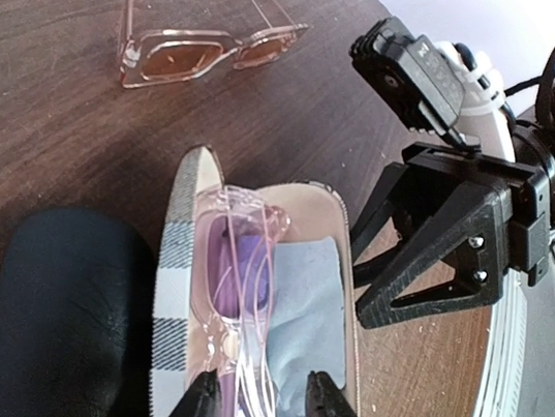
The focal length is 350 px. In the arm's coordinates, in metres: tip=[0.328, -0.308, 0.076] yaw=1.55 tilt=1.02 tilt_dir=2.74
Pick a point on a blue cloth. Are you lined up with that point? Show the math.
Blue cloth: pixel (307, 325)
Spot straight below the gripper: (186, 380)
Gap right in the picture ≈ 0.049 m
Gap up in the picture ≈ 0.028 m
Picture right, in the arm's axes = (cos(yaw), sin(yaw)) = (cos(1.55), sin(1.55)) = (0.021, 1.000)
Picture up, in the arm's axes = (-sin(yaw), cos(yaw)) = (-1.000, 0.021)
Move = gap right × picture right + gap up × picture up = 0.049 × (0.021, 1.000) + 0.028 × (-1.000, 0.021) = (-0.027, 0.050) m
New position = tip + move = (0.328, -0.308) + (-0.027, 0.050) = (0.301, -0.258) m
Distance to move = √((-0.027)² + 0.050²) = 0.057 m
Lined up (within 0.02 m)? 0.057 ≥ 0.02, so no
